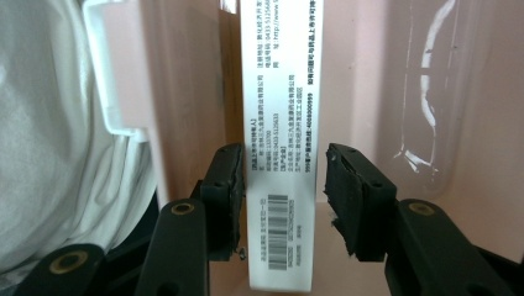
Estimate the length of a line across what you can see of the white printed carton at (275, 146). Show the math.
Physical span: about 2.7 cm
Endpoints: (245, 146), (316, 146)
Span in pixels = 316 - 245 = 71 px
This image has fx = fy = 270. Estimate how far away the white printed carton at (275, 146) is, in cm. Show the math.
Distance from the camera = focal length * physical span / span in pixels = 270 * 2.7 / 71 = 10.3 cm
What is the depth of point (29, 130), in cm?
18.7
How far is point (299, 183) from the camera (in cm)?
10.5
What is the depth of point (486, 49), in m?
0.159
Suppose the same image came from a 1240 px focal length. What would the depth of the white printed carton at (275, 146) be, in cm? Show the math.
Distance from the camera = focal length * physical span / span in pixels = 1240 * 2.7 / 71 = 47.2 cm
